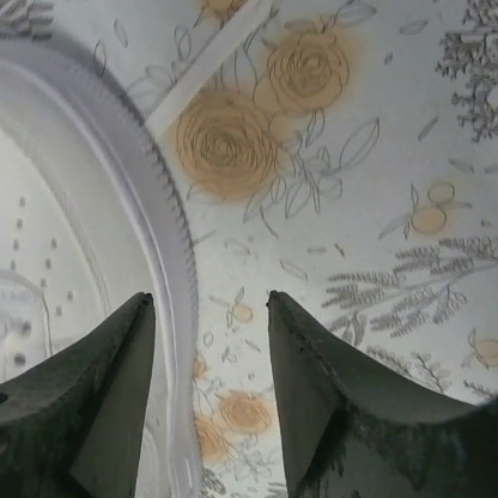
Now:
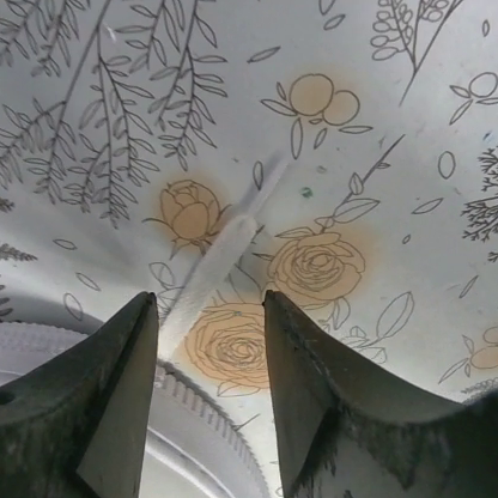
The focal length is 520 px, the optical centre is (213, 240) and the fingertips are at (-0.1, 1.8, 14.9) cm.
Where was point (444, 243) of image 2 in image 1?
[418, 72]
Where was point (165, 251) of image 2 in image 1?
[192, 18]
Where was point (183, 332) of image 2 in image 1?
[177, 111]
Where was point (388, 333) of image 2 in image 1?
[348, 164]
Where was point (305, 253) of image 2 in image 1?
[303, 50]
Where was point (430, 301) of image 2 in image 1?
[392, 135]
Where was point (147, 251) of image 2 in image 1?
[178, 14]
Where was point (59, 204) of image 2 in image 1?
out of view
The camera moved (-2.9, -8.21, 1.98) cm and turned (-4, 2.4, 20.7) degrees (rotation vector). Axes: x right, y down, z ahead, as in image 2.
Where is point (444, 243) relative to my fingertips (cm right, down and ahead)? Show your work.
In image 1: (418, 72)
Lens distortion: small
Without the rotation = (418, 72) rotated by (4, -2.4, -20.7) degrees = (320, -25)
Parallax in y = -25 - 243 = -268 px
Pixels from centre = -25 - 240 = -265 px
Depth = (focal length × move down - pixels from centre × move ahead) / parallax = (520 × (-8.21) - (-265) × 1.98) / (-268) = (-4269.2 - (-524.7)) / (-268) = -3744.5 / (-268) = 14.0 cm
Right of the camera = (x - centre x) × depth / focal length = (444 - 213) × 14.0 / 520 = 6.2 cm
Down from the camera = (y - centre y) × depth / focal length = (243 - 240) × 14.0 / 520 = 0.1 cm
Offset = (right, down, depth) - fingertips = (6.2, 0.1, 14.0) - (-0.1, 1.8, 14.9) = (6.3, -1.7, -0.9) cm
Between the fingers? no
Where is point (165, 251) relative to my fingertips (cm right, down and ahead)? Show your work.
In image 1: (192, 18)
Lens distortion: small
Without the rotation = (192, 18) rotated by (4, -2.4, -20.7) degrees = (83, 0)
Parallax in y = 0 - 251 = -251 px
Pixels from centre = 0 - 240 = -240 px
Depth = (focal length × move down - pixels from centre × move ahead) / parallax = (520 × (-8.21) - (-240) × 1.98) / (-251) = (-4269.2 - (-475.2)) / (-251) = -3794 / (-251) = 15.1 cm
Right of the camera = (x - centre x) × depth / focal length = (165 - 213) × 15.1 / 520 = -1.4 cm
Down from the camera = (y - centre y) × depth / focal length = (251 - 240) × 15.1 / 520 = 0.3 cm
Offset = (right, down, depth) - fingertips = (-1.4, 0.3, 15.1) - (-0.1, 1.8, 14.9) = (-1.3, -1.5, 0.2) cm
Between the fingers? maybe
